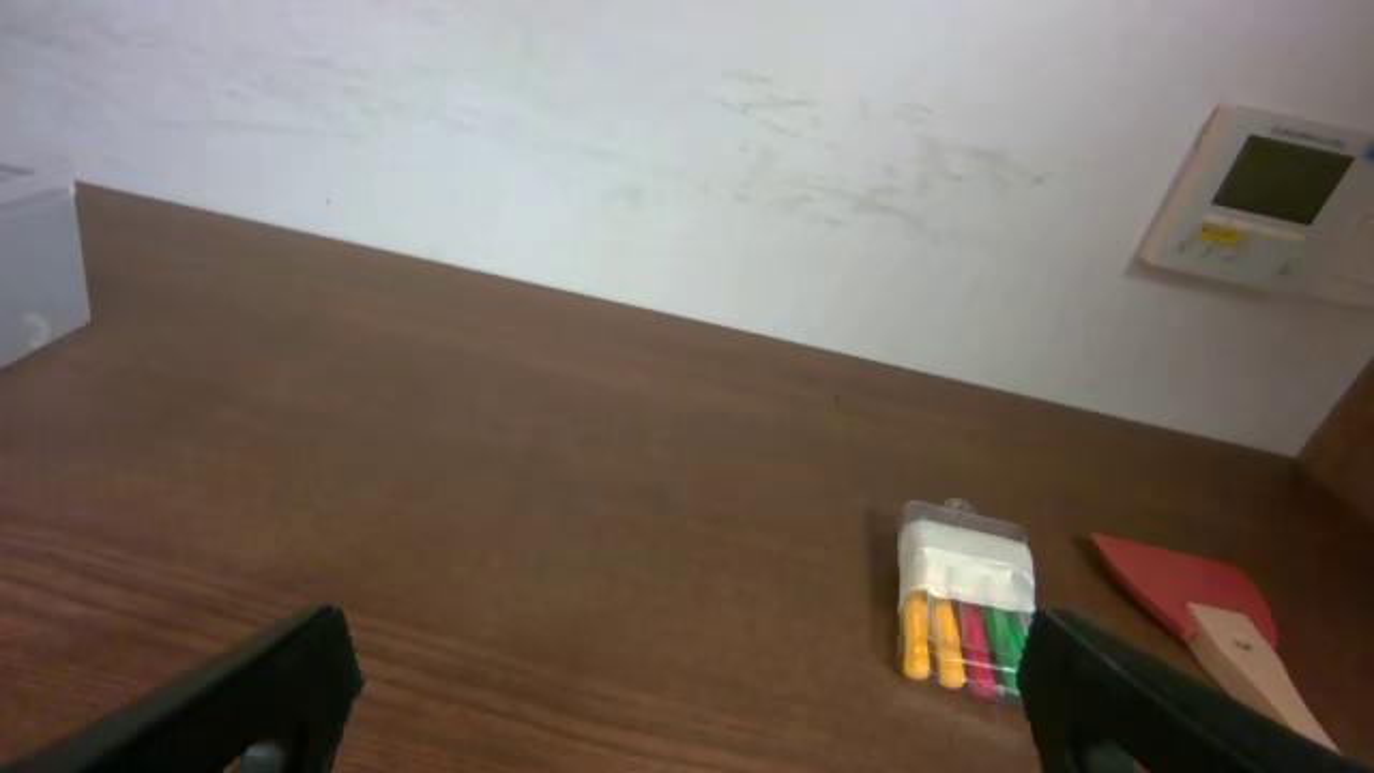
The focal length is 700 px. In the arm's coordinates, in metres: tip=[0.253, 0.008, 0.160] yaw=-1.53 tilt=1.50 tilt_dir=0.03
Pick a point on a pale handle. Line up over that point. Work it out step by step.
Pale handle: at (1229, 645)
Going straight down, the gripper lands: below the image
Error right in the image ≈ 0.327 m
Error up in the image ≈ 0.189 m
Image right, in the arm's axes = (cos(yaw), sin(yaw)) = (cos(-1.53), sin(-1.53)) = (0.041, -0.999)
Image up, in the arm's axes = (-sin(yaw), cos(yaw)) = (0.999, 0.041)
Move = error right · image right + error up · image up = 0.327 · (0.041, -0.999) + 0.189 · (0.999, 0.041) = (0.202, -0.319) m
Target = tip + move = (0.253, 0.008) + (0.202, -0.319) = (0.455, -0.311) m
Distance to move = √(0.202² + (-0.319)²) = 0.378 m
Lined up before moving (within 0.02 m)? 0.378 ≥ 0.02, so no
